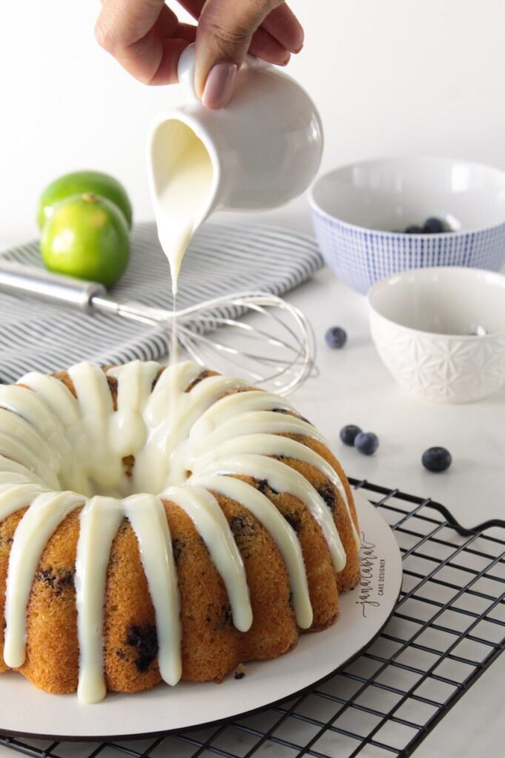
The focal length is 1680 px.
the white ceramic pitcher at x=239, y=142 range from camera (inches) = 27.6
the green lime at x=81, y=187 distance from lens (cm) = 110.2
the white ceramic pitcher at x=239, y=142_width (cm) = 7.6
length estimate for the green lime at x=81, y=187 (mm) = 56
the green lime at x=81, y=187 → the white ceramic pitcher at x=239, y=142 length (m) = 0.417
